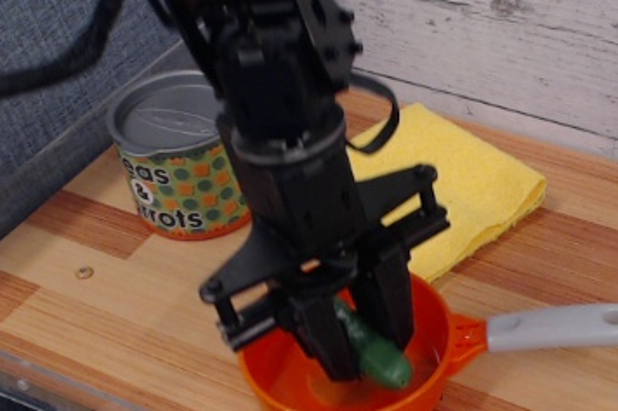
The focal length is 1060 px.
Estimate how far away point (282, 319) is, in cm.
39.9
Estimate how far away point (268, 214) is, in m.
0.393
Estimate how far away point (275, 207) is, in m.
0.380
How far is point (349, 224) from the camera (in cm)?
38.9
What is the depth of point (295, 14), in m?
0.352
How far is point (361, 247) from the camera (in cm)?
41.2
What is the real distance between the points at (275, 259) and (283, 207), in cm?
2.4
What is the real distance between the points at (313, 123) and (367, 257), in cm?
7.3
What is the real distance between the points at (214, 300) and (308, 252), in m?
0.038
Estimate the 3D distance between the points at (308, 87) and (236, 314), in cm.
9.3
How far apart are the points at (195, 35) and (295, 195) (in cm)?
6.3
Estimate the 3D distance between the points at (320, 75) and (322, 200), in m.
0.046
